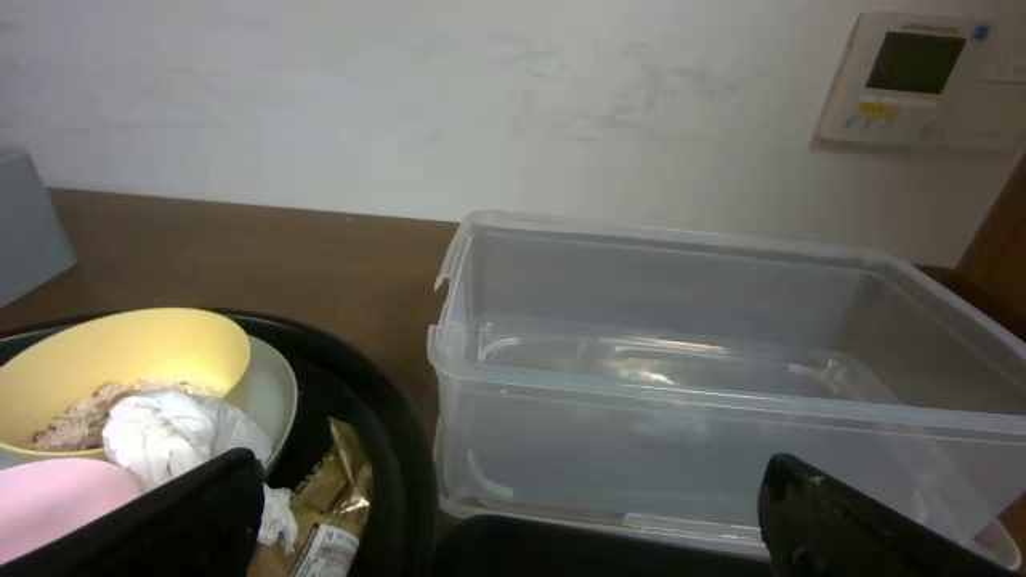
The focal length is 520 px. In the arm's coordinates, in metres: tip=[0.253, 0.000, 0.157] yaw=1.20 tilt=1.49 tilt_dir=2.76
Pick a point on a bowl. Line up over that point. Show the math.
Bowl: pixel (145, 361)
Spot straight below the gripper: below the image
Error right in the image ≈ -0.215 m
Error up in the image ≈ 0.189 m
Image right, in the arm's axes = (cos(yaw), sin(yaw)) = (cos(1.20), sin(1.20)) = (0.362, 0.932)
Image up, in the arm's axes = (-sin(yaw), cos(yaw)) = (-0.932, 0.362)
Move = error right · image right + error up · image up = -0.215 · (0.362, 0.932) + 0.189 · (-0.932, 0.362) = (-0.254, -0.132) m
Goal = tip + move = (0.253, 0.000) + (-0.254, -0.132) = (-0.001, -0.132) m
Distance to move = √((-0.254)² + (-0.132)²) = 0.286 m
Lined up before moving (within 0.02 m)? 0.286 ≥ 0.02, so no
